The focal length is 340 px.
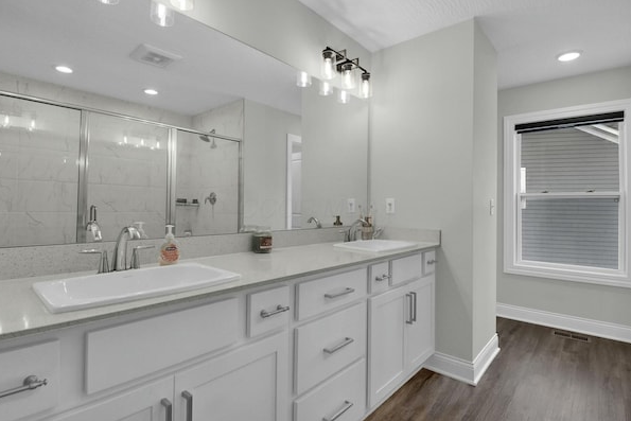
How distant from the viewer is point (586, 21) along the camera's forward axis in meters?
2.36

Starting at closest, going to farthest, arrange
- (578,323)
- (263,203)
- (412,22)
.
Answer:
1. (263,203)
2. (412,22)
3. (578,323)

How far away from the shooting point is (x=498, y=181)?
362 cm

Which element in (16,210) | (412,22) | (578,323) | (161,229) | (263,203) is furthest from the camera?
(578,323)

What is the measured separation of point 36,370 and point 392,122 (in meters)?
2.48

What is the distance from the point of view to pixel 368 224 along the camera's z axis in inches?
100

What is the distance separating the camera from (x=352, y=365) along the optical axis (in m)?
1.62

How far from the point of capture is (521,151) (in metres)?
3.61

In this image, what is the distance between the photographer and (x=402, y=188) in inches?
102

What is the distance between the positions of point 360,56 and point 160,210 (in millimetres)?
1965

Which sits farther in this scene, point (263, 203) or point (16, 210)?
point (263, 203)

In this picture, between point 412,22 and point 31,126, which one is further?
point 412,22

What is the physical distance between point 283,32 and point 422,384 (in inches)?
92.7

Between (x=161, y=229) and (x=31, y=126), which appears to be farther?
(x=161, y=229)

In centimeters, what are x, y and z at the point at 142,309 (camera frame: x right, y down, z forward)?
(-44, 25, 86)

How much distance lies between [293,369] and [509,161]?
3272mm

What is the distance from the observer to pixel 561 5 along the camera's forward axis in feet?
7.15

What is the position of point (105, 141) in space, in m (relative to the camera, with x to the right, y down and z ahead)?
(-0.84, -0.27, 1.33)

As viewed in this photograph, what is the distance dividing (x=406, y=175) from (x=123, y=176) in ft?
6.22

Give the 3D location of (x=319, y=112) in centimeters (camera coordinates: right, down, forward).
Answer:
(3, -68, 237)

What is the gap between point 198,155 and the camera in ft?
5.35

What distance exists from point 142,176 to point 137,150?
113 millimetres

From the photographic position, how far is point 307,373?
1.36 metres
